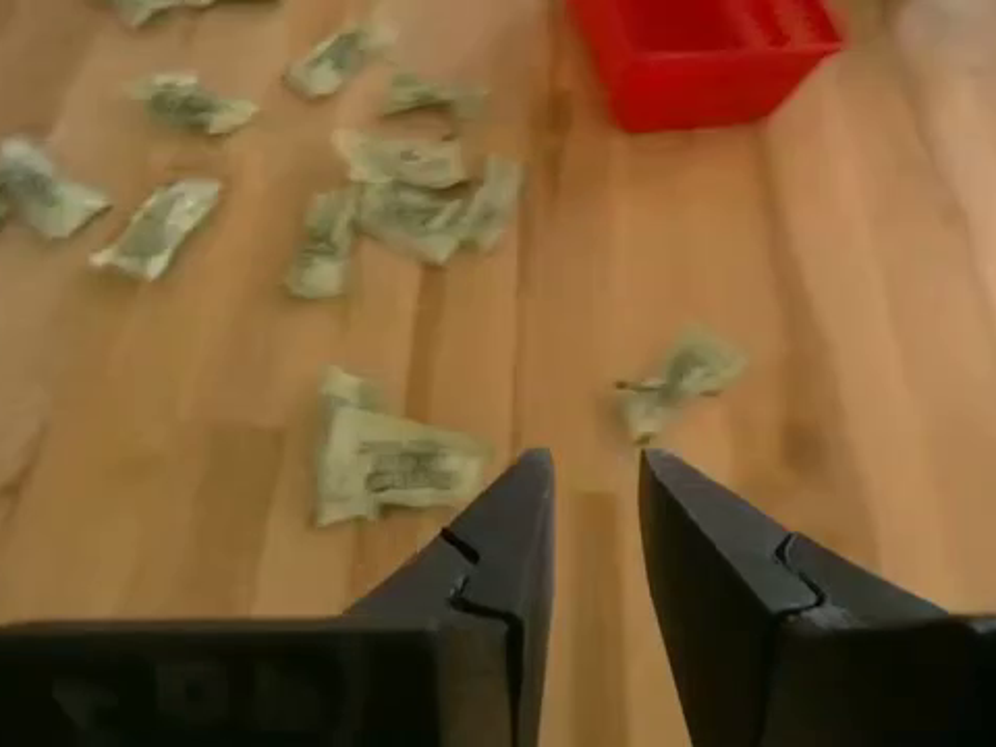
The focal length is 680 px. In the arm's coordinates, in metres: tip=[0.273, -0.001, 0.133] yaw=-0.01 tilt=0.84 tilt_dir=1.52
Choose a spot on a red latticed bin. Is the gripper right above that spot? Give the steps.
Red latticed bin: pixel (704, 61)
Spot straight below the gripper: (552, 612)
Gap right in the image ≈ 0.065 m
Gap up in the image ≈ 0.228 m
Image right, in the arm's axes = (cos(yaw), sin(yaw)) = (cos(-0.01), sin(-0.01)) = (1.000, -0.010)
Image up, in the arm's axes = (-sin(yaw), cos(yaw)) = (0.010, 1.000)
Move = gap right * image right + gap up * image up = 0.065 * (1.000, -0.010) + 0.228 * (0.010, 1.000) = (0.067, 0.227) m
Target = tip + move = (0.273, -0.001) + (0.067, 0.227) = (0.340, 0.226) m
Length of the move = sqrt(0.067^2 + 0.227^2) = 0.237 m
Lined up (within 0.02 m)? 0.237 >= 0.02, so no
